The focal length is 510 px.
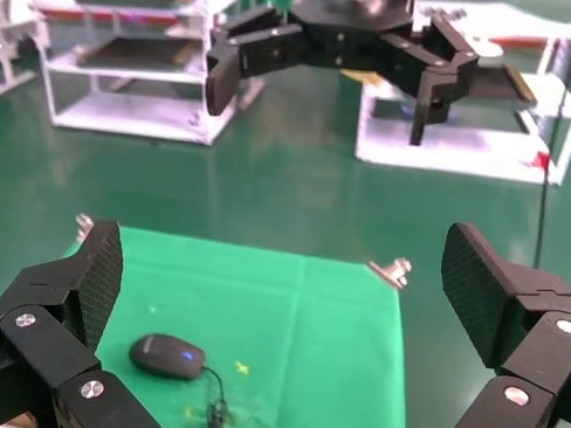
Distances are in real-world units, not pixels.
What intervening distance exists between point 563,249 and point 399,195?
61.0cm

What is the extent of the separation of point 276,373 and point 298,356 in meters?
0.04

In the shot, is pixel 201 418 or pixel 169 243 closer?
pixel 201 418

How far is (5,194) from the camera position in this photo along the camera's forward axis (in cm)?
197.4

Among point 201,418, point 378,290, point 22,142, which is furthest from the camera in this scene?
point 22,142

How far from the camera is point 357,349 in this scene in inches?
27.61

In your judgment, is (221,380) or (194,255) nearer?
(221,380)

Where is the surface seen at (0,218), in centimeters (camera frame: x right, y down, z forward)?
(-108.1, 1.6, 186.0)

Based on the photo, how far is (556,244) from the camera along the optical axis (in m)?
1.85

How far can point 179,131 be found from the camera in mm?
2423

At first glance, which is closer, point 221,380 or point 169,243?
point 221,380

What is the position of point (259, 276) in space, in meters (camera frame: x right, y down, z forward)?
(-0.043, 0.098, 0.797)

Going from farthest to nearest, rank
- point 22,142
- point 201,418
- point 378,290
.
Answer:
point 22,142, point 378,290, point 201,418

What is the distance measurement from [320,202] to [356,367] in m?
1.39

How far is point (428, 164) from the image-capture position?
7.489 feet

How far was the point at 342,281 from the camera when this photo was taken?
0.80 m

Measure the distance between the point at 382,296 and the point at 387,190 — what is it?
1409 millimetres

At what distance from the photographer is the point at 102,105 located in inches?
102.87

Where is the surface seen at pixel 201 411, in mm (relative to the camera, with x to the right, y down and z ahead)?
(-101, 237, 608)

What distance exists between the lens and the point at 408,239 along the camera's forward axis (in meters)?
1.89

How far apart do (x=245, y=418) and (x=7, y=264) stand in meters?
1.38

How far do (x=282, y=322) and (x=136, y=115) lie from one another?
6.766 feet

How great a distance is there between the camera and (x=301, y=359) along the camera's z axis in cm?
68.2
